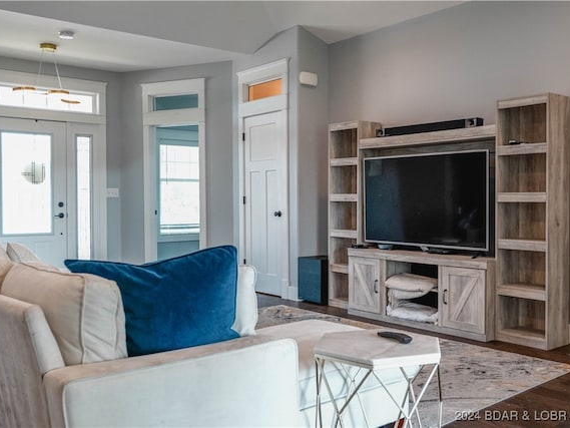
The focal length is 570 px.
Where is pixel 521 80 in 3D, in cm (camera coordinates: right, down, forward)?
(187, -105, 457)

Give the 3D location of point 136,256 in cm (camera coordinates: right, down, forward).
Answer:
(-198, 56, 762)

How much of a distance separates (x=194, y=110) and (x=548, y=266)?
4.67 meters

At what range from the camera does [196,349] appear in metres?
1.78

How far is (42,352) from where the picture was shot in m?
1.55

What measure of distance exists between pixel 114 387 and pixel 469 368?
2.65 m

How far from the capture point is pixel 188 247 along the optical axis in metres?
8.61

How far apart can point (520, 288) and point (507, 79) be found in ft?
5.58

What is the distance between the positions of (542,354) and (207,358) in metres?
3.01

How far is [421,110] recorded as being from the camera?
536 centimetres

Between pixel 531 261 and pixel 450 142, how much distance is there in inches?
47.0

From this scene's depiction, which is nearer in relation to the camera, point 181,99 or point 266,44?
point 266,44

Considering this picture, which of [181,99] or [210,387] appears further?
[181,99]

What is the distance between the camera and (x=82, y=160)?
7.40 metres

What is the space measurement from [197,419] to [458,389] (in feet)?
6.43

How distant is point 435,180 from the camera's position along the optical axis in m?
4.84

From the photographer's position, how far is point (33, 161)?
700 centimetres

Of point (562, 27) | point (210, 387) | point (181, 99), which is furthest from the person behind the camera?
point (181, 99)

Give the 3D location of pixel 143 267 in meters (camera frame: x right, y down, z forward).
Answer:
(-0.45, 0.17, 1.81)

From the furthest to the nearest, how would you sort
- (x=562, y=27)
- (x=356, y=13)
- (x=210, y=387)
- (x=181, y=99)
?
(x=181, y=99), (x=356, y=13), (x=562, y=27), (x=210, y=387)

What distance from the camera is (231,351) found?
179 cm

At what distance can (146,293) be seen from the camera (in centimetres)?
173
